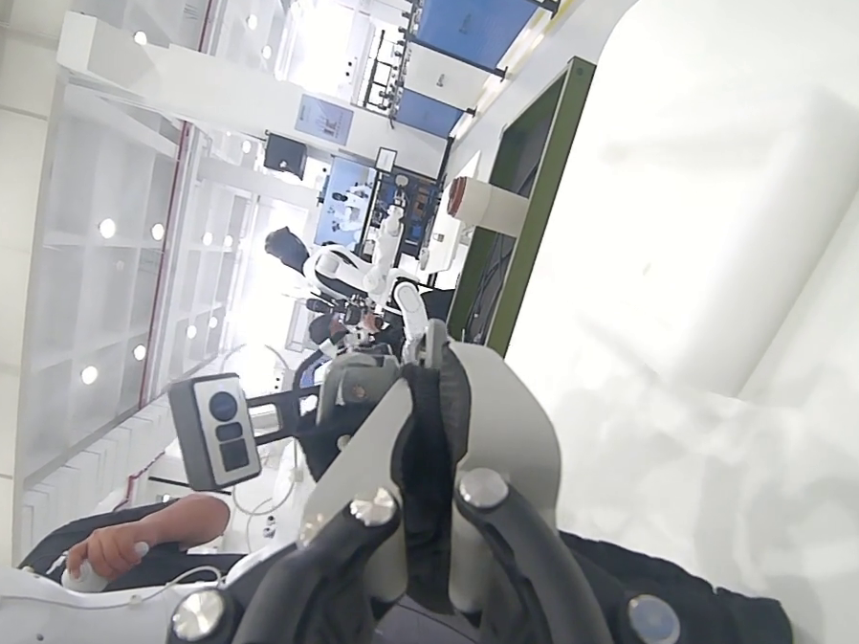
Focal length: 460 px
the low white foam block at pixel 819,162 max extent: 0.155 metres
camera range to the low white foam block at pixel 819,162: 0.215 metres
